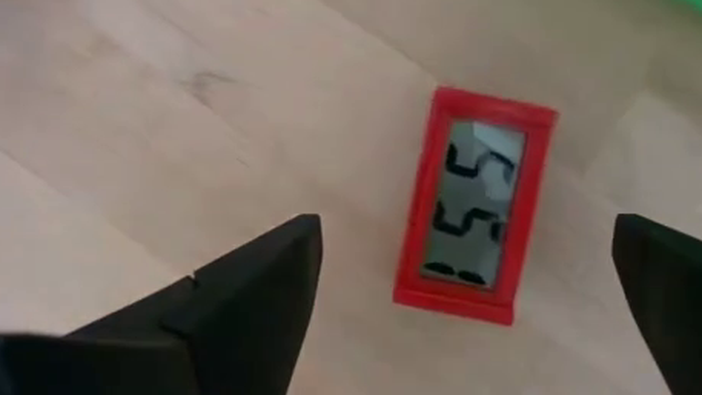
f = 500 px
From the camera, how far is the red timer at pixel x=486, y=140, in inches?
I'd say 5.6in.
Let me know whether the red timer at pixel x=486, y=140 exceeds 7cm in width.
No.
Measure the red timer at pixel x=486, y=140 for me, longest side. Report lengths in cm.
I make the red timer at pixel x=486, y=140 about 6.1cm.
